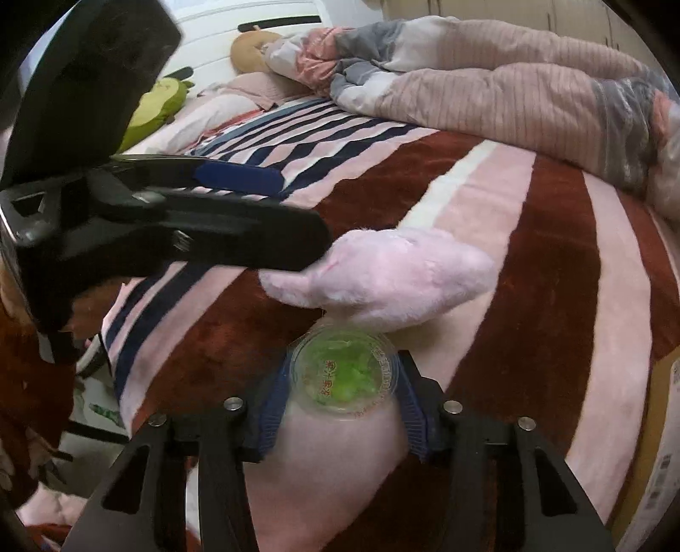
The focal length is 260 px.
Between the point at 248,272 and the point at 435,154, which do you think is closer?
the point at 248,272

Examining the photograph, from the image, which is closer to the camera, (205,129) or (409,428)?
(409,428)

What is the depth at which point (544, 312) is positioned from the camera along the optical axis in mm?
113

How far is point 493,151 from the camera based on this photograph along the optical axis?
246 mm

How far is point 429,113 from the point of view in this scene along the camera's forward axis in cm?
32.7

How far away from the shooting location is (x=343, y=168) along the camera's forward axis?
252mm

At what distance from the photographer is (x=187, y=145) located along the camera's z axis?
0.50 metres

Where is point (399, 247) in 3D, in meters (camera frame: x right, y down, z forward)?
(0.021, -0.015, 0.089)

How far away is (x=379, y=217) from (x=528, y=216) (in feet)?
0.40

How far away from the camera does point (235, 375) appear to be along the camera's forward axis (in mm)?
132

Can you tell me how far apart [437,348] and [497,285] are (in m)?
0.06

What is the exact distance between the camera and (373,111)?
1.284 feet

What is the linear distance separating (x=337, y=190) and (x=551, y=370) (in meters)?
0.21

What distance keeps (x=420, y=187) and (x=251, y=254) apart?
188 mm

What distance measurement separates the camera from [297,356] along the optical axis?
0.12 metres

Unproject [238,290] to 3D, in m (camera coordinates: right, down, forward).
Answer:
(-0.068, 0.000, 0.169)

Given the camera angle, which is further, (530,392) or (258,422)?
(530,392)

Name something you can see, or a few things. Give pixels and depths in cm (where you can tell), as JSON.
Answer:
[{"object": "green avocado-shaped cushion", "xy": [162, 102], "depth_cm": 52.0}, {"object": "small round clear plastic cup", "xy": [345, 379]}]
